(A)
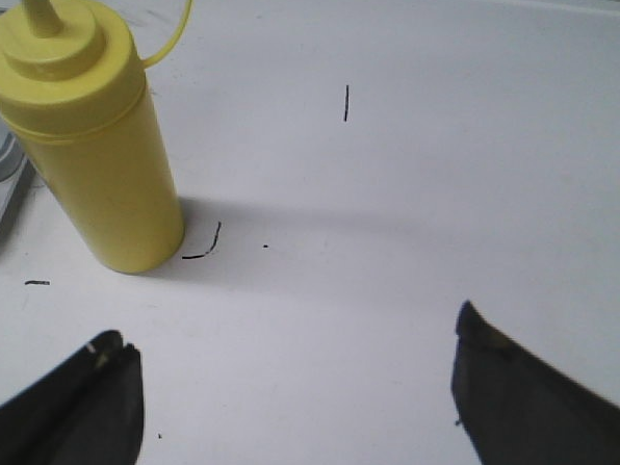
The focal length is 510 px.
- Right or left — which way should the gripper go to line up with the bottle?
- left
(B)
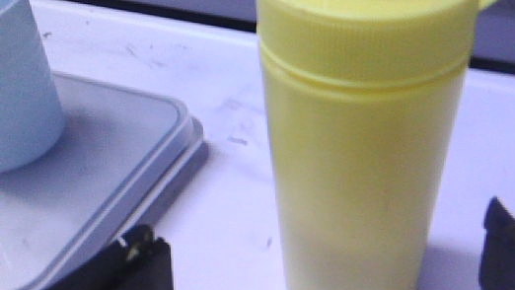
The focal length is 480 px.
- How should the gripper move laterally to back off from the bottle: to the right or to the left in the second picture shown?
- left
